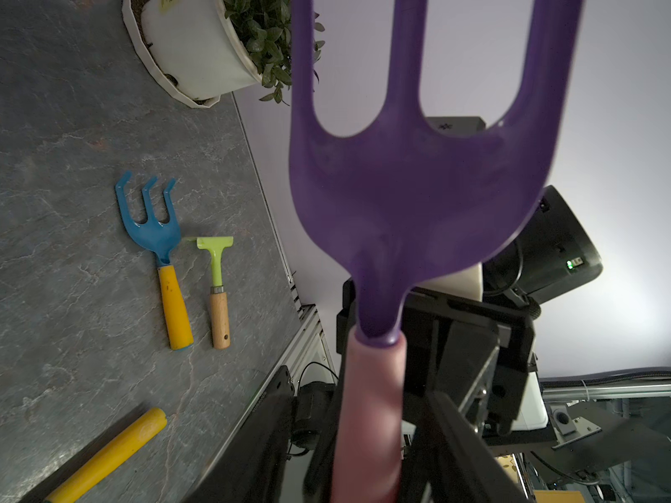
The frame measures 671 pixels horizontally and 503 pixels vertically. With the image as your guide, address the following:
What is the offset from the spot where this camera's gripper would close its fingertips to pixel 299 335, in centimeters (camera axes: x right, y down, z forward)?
(-8.9, 13.7, 58.6)

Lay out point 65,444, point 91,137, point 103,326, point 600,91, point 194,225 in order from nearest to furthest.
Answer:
point 65,444
point 103,326
point 91,137
point 194,225
point 600,91

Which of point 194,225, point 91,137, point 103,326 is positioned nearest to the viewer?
point 103,326

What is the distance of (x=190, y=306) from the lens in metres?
0.411

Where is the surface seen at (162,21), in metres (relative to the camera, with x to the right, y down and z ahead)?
(-0.232, -0.291, 0.392)

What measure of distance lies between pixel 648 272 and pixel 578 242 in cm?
65.6

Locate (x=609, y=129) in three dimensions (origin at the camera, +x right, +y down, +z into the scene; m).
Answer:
(0.520, -0.217, 0.500)

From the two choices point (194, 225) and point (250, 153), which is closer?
point (194, 225)

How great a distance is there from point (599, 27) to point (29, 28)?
80.2 centimetres

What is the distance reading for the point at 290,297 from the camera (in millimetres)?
675

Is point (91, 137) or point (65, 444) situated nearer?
point (65, 444)

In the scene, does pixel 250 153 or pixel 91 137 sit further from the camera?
pixel 250 153

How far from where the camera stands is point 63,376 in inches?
10.71

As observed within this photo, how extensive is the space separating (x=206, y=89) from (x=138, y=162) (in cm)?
16.0

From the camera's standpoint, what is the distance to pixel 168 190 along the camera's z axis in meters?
0.403

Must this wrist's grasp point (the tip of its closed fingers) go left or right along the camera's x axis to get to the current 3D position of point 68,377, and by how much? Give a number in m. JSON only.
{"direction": "left", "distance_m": 0.249}

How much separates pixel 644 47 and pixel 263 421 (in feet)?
2.537

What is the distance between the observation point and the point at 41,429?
0.254 metres

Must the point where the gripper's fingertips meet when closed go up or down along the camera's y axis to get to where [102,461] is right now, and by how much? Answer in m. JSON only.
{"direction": "down", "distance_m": 0.129}

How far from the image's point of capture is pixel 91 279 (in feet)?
1.002

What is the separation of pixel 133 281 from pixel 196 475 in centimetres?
24.6

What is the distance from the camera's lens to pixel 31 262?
0.265m

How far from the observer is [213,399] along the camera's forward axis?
16.53 inches

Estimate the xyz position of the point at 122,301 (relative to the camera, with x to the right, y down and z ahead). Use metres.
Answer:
(-0.235, 0.051, 0.329)

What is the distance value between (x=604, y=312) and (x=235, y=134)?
86.5 cm

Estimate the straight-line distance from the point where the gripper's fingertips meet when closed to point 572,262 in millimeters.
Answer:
143

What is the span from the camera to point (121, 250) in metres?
0.338
